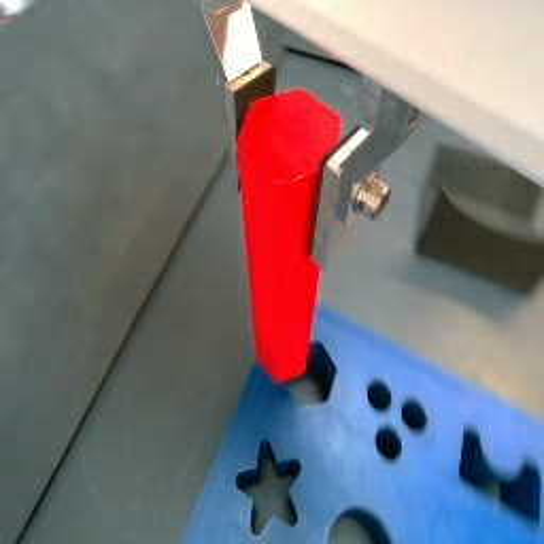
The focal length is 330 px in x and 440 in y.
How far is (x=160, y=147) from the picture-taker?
37.2 centimetres

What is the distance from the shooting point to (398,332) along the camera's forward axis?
33.1cm

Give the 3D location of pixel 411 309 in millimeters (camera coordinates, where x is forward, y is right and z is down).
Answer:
(342, 150, 27)

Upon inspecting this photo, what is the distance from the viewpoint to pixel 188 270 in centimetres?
36.9

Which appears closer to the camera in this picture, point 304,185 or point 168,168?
point 304,185

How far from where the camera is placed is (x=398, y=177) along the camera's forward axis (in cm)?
42.2

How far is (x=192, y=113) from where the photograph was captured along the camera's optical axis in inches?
16.06

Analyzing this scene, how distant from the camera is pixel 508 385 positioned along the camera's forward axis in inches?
12.02

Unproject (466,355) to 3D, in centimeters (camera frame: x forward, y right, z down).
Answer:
(31.9, 19.4, 5.9)

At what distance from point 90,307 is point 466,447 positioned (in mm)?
332

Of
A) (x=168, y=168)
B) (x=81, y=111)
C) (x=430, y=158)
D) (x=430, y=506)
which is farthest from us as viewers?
(x=430, y=158)

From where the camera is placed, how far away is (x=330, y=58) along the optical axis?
1.759 feet

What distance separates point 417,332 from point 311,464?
0.536 feet

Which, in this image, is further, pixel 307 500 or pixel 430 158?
pixel 430 158

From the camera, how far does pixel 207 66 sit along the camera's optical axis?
42.8 cm

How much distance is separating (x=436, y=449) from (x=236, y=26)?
24.0 centimetres

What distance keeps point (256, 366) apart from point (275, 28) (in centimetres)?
44.9

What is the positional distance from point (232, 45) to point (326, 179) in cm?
5.3

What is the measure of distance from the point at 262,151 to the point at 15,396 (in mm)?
261

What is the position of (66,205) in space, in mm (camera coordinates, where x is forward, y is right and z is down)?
(296, -178, -47)

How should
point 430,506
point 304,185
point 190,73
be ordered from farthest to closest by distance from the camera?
1. point 190,73
2. point 430,506
3. point 304,185

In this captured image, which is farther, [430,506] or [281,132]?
[430,506]

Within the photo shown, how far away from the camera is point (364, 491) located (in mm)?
227
